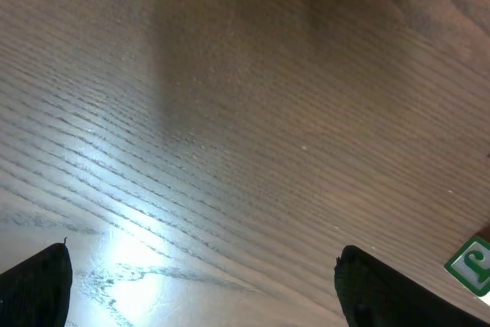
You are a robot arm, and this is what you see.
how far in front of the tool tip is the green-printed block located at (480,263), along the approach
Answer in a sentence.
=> In the gripper's forward direction, the gap from the tips to the green-printed block located at (480,263) measures 79 mm.
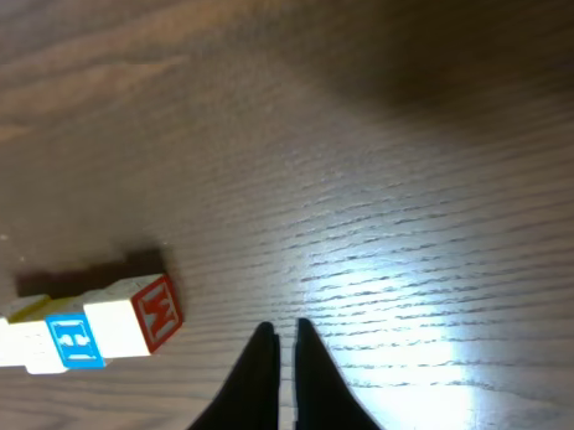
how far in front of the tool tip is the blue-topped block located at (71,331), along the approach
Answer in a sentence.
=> In the gripper's forward direction, the gap from the tips to the blue-topped block located at (71,331) measures 84 mm.
